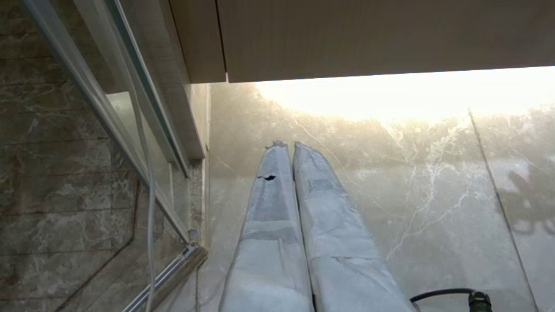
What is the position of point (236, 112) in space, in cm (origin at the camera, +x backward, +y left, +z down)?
(-82.4, 8.6, -8.9)

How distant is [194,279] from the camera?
0.649 metres

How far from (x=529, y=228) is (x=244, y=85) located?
0.606 m

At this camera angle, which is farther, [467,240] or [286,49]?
[467,240]

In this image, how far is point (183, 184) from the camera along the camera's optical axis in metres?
0.678

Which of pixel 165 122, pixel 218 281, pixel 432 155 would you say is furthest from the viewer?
pixel 432 155

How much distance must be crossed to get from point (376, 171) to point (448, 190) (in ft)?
0.449

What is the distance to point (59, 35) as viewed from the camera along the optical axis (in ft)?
0.835

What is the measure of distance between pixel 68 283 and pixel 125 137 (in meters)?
0.376

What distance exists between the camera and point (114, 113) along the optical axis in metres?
0.330

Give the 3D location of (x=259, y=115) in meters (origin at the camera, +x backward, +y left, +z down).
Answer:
(-0.825, 0.040, -0.084)

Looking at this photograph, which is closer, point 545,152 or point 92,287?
point 92,287

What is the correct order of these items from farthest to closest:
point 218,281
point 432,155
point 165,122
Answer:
1. point 432,155
2. point 218,281
3. point 165,122

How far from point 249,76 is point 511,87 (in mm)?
615

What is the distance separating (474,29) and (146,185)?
0.491 meters

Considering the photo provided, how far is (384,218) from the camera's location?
734mm

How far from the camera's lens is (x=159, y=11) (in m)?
0.437

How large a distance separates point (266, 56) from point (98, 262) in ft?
1.378

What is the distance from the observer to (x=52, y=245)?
0.628 meters

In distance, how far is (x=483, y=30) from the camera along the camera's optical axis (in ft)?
1.914

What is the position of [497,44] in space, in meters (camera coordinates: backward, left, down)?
(-0.613, -0.323, -0.164)

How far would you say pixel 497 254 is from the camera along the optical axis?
70.5 centimetres
